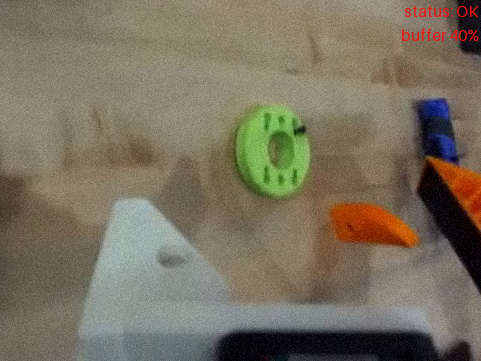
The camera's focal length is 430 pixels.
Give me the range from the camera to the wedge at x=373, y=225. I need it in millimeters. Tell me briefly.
456 millimeters, roughly.
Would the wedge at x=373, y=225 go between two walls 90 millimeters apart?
yes
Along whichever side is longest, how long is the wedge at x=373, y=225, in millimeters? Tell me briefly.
86 millimeters.
